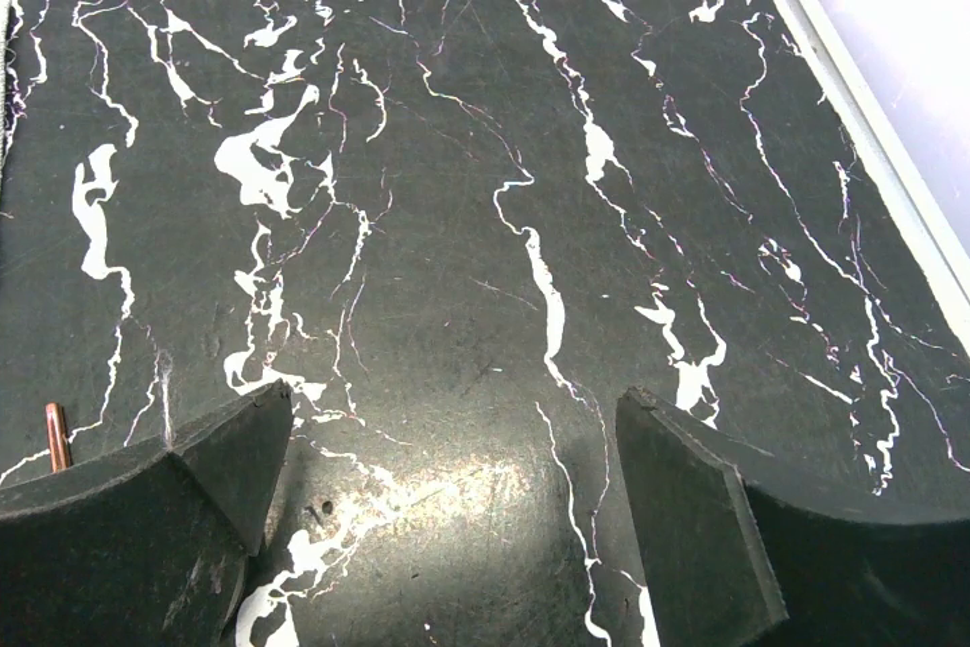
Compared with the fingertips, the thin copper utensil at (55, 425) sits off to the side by 0.111 meters to the left.
